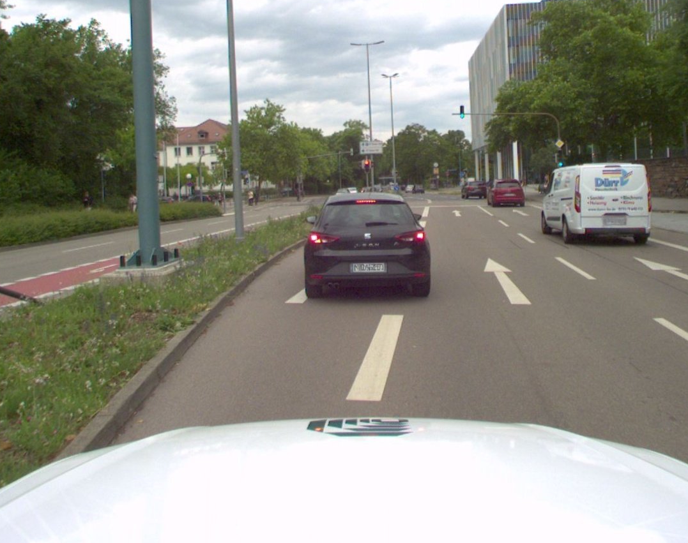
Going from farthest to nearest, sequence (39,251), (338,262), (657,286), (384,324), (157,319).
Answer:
(39,251) → (657,286) → (338,262) → (384,324) → (157,319)

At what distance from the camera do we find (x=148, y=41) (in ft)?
31.0

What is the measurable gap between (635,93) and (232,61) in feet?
149

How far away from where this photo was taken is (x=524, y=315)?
7.40 m

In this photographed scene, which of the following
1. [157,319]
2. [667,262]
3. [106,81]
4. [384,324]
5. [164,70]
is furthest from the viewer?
[164,70]

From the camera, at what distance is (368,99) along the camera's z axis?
1814 inches

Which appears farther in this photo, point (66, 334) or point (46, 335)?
point (46, 335)

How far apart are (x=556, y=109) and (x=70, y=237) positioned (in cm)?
3228

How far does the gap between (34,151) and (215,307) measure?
101ft

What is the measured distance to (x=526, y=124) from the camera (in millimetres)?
48372

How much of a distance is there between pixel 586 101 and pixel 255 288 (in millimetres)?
40073

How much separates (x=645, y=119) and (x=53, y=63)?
40953 mm

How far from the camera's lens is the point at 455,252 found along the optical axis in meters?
14.3

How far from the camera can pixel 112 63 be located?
48.4 metres

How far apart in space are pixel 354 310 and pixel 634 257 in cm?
756

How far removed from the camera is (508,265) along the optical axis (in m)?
11.9

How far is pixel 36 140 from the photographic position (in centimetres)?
3621

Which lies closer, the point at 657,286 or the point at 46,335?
the point at 46,335

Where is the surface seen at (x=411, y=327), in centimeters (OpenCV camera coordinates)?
(74, 57, 691)

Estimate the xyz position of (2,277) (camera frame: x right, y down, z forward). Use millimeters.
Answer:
(-7056, 66, 13038)

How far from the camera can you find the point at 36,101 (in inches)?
1378

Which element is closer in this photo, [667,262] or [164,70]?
[667,262]

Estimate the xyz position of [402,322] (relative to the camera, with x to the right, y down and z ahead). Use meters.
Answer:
(0.67, 0.54, 7.19)
